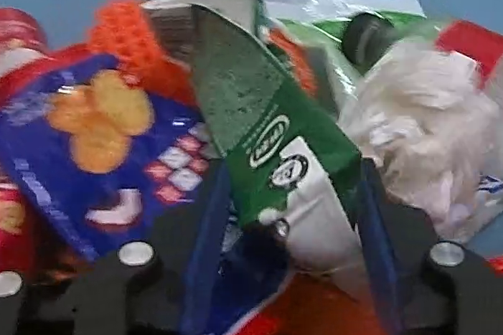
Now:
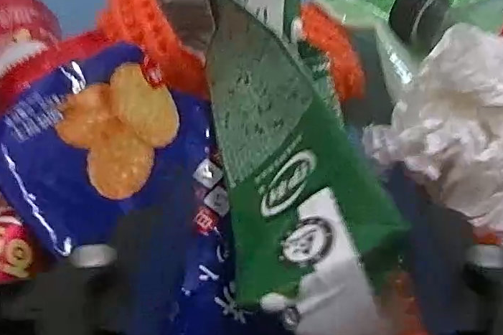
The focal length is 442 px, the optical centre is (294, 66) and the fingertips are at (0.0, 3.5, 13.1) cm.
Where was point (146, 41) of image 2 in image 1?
[132, 54]
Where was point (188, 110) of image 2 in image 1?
[161, 107]
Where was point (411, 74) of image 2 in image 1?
[355, 84]
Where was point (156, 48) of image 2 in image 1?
[141, 59]
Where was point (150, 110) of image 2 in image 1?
[126, 107]
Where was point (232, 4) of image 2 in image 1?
[213, 16]
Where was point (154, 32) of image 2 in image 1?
[139, 46]
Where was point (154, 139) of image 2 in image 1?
[129, 129]
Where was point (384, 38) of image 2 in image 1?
[332, 55]
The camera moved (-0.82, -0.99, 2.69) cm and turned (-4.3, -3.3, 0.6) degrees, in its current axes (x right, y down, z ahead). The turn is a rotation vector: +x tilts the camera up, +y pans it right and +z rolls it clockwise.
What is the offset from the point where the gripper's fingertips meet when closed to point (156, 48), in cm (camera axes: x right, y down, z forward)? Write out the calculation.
In image 1: (141, 59)
Lens distortion: small
Without the rotation = (141, 59) rotated by (4.3, 3.3, -0.6) degrees = (168, 28)
Shift in y = 28 - 48 = -20 px
Pixels from centre = 28 - 66 = -38 px
Depth = (focal length * move down - pixels from centre * move ahead) / shift = (442 * (-0.99) - (-38) * 2.69) / (-20) = (-437.58 - (-102.22)) / (-20) = -335.36 / (-20) = 16.8 cm
Right of the camera ~ -5.4 cm
Down from the camera ~ -0.7 cm
From the fingertips = (right, down, depth) - fingertips = (-5.4, -0.7, 16.8) - (0.0, 3.5, 13.1) = (-5.4, -4.2, 3.7) cm
Would the fingertips close on that exact spot? no
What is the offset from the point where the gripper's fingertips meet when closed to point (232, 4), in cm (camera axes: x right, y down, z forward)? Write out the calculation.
In image 1: (213, 16)
Lens distortion: too large to triangulate
Depth ~ 14.0 cm
Right of the camera = (x - centre x) * depth / focal length = (232 - 294) * 14.0 / 442 = -2.0 cm
Down from the camera = (y - centre y) * depth / focal length = (4 - 66) * 14.0 / 442 = -2.0 cm
From the fingertips = (right, down, depth) - fingertips = (-2.0, -2.0, 14.0) - (0.0, 3.5, 13.1) = (-2.0, -5.5, 0.9) cm
Would the fingertips close on that exact spot? no
